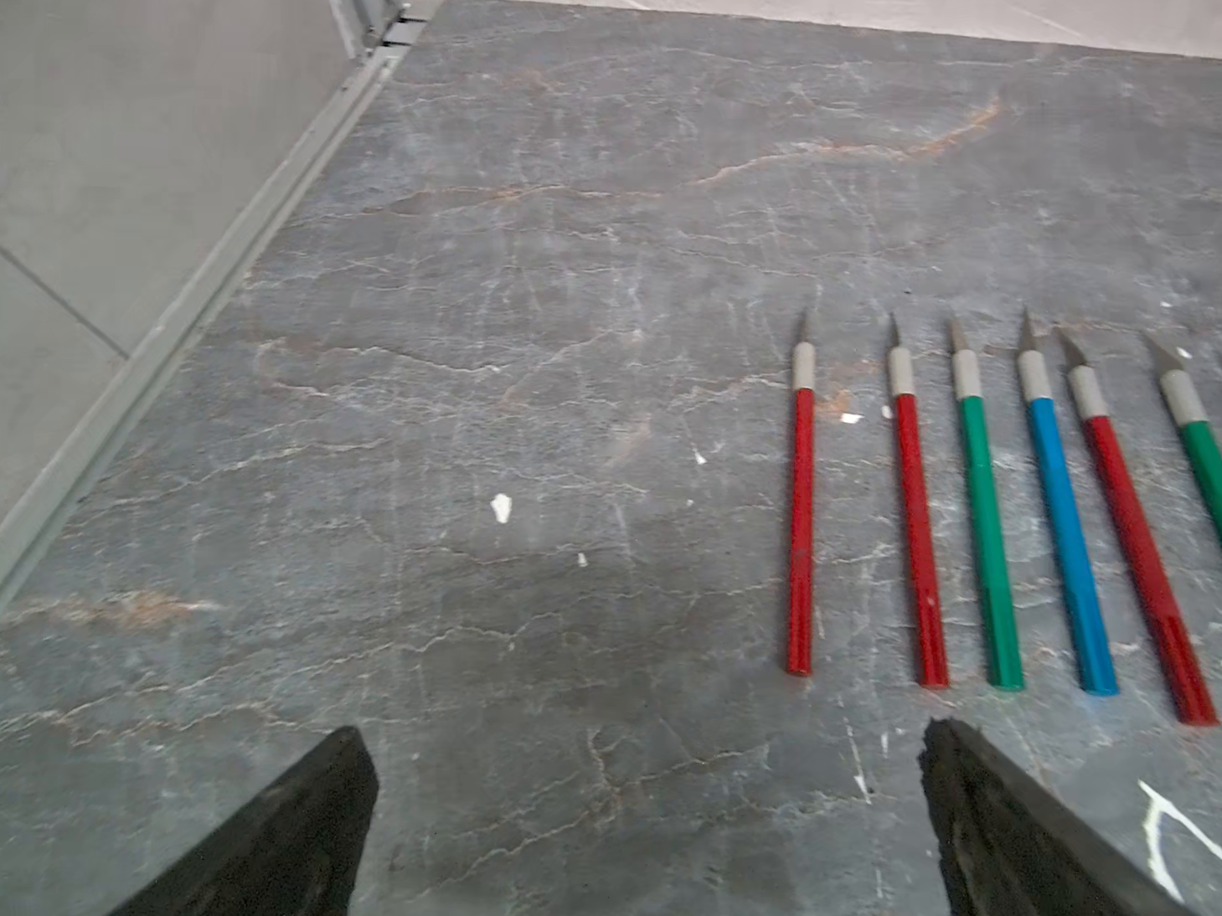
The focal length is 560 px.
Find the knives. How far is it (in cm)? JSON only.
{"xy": [1070, 546], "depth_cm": 17.7}
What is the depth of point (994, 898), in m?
0.082
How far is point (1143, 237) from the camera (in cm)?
25.0
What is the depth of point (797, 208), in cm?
26.4
